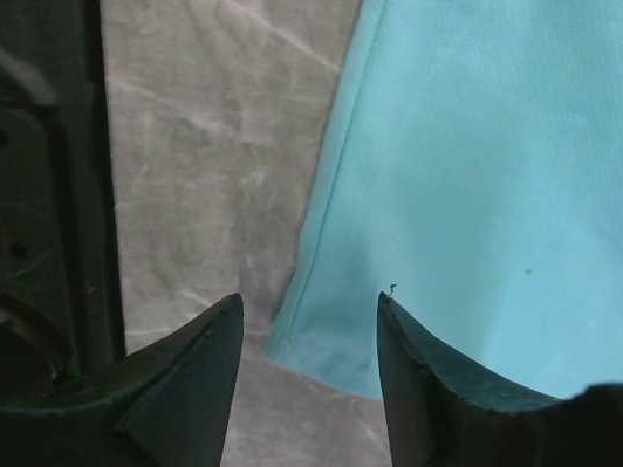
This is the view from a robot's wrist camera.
<question>In the camera's view, which direction should the gripper travel to get farther from the rail at pixel column 11, row 146, left or right?</question>
<answer>right</answer>
<question>As the camera sees it, are both 'the gripper isn't right of the rail at pixel column 11, row 146' and 'the rail at pixel column 11, row 146 isn't left of the gripper' true?</question>
<answer>no</answer>
<question>Which side edge of the frame is the t-shirt at pixel column 502, row 146 farthest from: left or right?</question>
<answer>left</answer>
